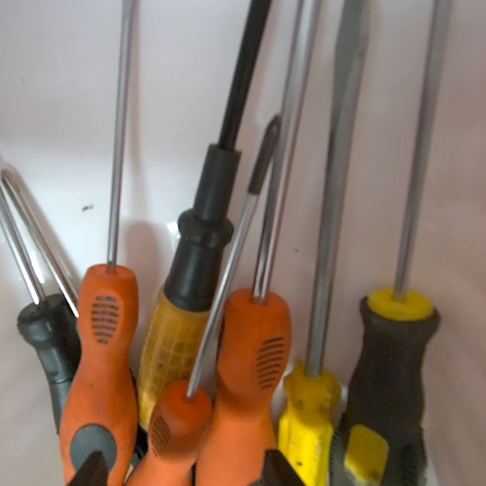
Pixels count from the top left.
Knock the orange-handled screwdriver @ (269,341) into the long-shafted screwdriver @ (379,458): which way does the long-shafted screwdriver @ (379,458) go on camera, right or left? -> Right
Would rotating the camera to the right push the long-shafted screwdriver @ (379,458) further from the centre of view? -> No
Turn the image a quarter turn counterclockwise. Which of the long-shafted screwdriver @ (379,458) or the orange-handled screwdriver @ (269,341) would then be further right? -> The long-shafted screwdriver
